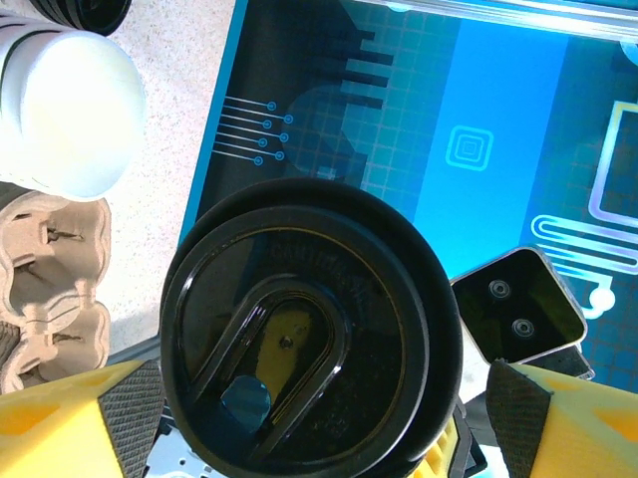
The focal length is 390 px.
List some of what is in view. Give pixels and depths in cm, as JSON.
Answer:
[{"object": "black lid", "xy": [309, 339], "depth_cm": 9.8}]

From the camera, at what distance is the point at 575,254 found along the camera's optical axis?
2.220 ft

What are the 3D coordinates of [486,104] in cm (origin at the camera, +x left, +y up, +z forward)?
(-30.7, 24.6, 70.5)

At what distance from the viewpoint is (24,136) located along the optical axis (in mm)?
173

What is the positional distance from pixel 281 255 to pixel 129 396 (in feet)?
0.146

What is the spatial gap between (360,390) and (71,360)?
39.1 centimetres

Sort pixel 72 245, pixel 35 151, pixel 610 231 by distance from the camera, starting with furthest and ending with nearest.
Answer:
pixel 610 231 > pixel 72 245 > pixel 35 151

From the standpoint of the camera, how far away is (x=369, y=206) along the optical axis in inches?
3.98

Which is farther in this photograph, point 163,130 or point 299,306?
point 163,130

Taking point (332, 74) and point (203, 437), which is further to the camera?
point (332, 74)

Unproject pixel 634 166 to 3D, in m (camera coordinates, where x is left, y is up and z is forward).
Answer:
(-0.549, 0.125, 0.668)

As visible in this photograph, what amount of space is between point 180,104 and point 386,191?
38.5 cm

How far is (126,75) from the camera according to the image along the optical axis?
0.226m

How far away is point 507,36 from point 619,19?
0.564 ft

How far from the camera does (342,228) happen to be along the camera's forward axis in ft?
0.302

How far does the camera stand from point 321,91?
2.457ft

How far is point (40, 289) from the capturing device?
309mm

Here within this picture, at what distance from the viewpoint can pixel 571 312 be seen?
152mm
